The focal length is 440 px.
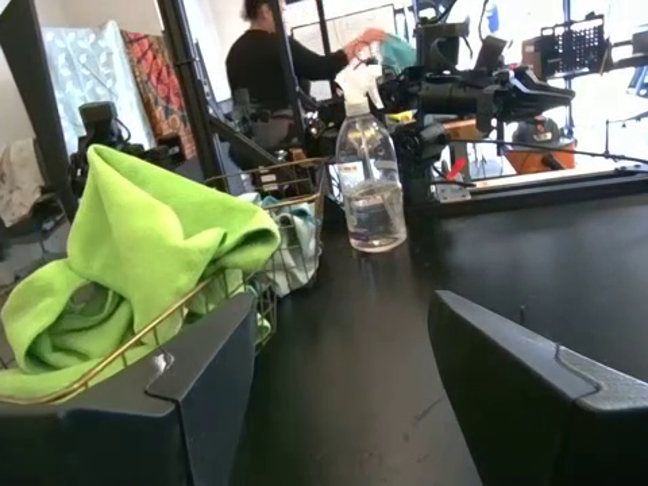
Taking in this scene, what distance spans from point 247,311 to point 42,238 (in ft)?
13.347

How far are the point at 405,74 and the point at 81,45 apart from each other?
3.073 m

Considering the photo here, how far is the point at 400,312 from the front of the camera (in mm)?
477

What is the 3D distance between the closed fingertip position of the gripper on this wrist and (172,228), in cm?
28.2

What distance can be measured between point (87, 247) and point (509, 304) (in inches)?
15.69

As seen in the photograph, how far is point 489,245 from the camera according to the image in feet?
1.976

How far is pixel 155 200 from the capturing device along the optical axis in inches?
14.37

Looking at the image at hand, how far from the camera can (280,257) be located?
0.560 meters

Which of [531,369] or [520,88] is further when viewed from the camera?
[520,88]

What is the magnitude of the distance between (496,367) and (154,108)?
373.1cm

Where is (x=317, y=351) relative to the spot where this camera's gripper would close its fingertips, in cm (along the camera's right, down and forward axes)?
(-1.4, 8.9, 32.7)

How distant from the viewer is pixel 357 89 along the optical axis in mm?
639

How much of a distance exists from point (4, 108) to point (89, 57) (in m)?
1.098

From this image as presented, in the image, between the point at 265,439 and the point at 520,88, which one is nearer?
the point at 265,439

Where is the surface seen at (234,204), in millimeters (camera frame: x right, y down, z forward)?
(-79, -34, 384)

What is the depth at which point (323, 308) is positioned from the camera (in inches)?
20.57

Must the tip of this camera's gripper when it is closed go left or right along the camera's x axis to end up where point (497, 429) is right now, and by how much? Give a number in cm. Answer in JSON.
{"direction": "right", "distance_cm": 2.3}

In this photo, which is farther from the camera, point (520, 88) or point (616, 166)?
point (616, 166)

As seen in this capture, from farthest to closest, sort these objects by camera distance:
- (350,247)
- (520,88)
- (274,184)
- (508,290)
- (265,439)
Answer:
(274,184)
(350,247)
(520,88)
(508,290)
(265,439)

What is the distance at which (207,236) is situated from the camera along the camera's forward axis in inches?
13.99

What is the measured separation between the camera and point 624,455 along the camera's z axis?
0.052m

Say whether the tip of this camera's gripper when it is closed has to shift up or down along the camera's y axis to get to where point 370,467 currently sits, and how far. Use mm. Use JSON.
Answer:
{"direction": "down", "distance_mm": 131}

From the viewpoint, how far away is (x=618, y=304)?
16.33 inches

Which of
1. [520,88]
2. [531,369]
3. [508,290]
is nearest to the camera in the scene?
[531,369]

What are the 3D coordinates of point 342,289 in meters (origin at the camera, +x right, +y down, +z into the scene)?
(0.023, 0.059, 0.561)

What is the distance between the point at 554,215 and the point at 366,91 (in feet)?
1.096

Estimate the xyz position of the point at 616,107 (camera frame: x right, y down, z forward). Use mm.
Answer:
(2468, -1146, 3746)
